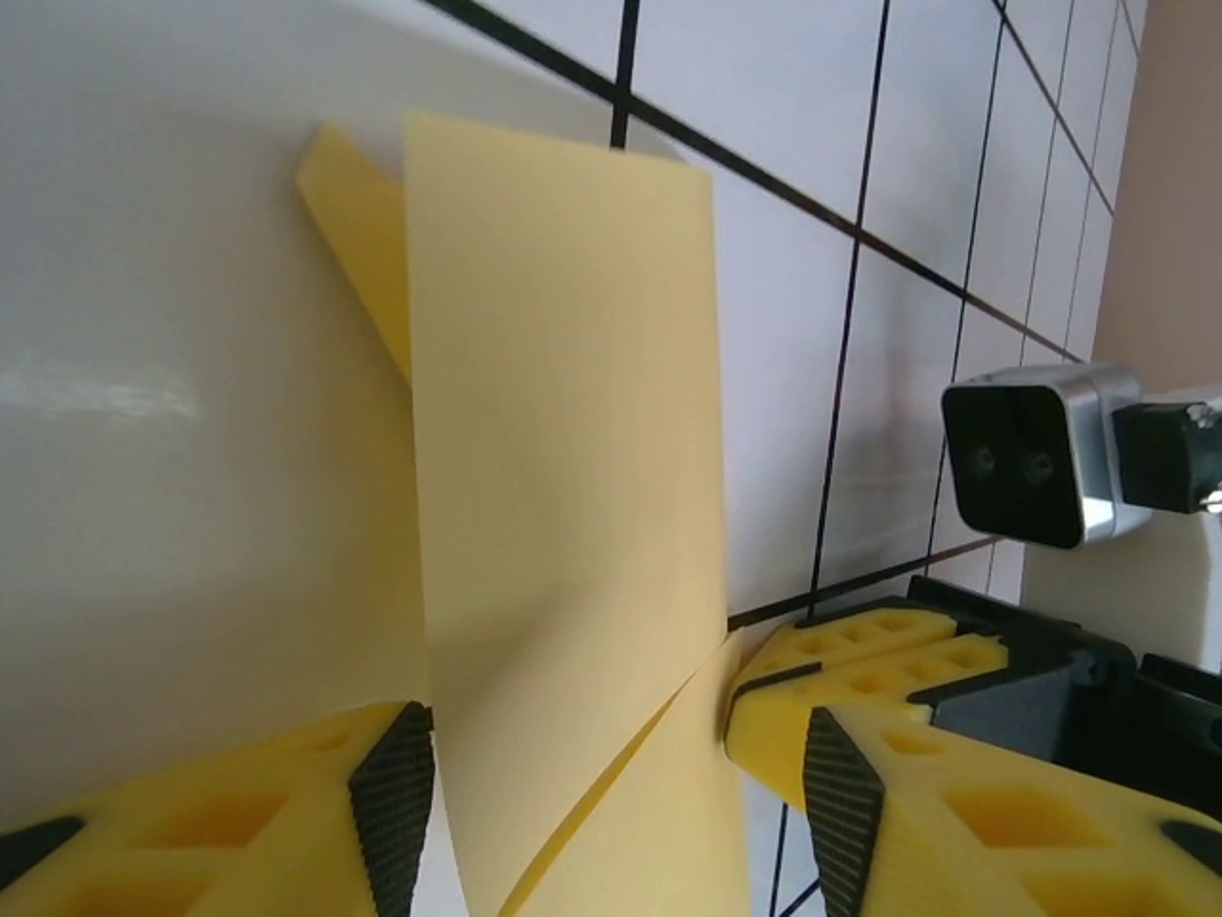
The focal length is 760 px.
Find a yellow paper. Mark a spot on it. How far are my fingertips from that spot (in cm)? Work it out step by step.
Where the fingertips would meet: at (618, 738), depth: about 9.4 cm
Yellow paper: at (566, 310), depth: about 10.9 cm
Forward = object depth - fingertip depth = 10.9 - 9.4 = 1.5 cm
Right of the fingertips: about -0.7 cm
Down from the fingertips: about -5.6 cm
Distance = sqrt(forward^2 + right^2 + down^2) = sqrt(1.5^2 + (-0.7)^2 + (-5.6)^2) = 5.8 cm
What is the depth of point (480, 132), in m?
0.092
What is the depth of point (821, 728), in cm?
8.8
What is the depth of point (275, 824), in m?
0.064
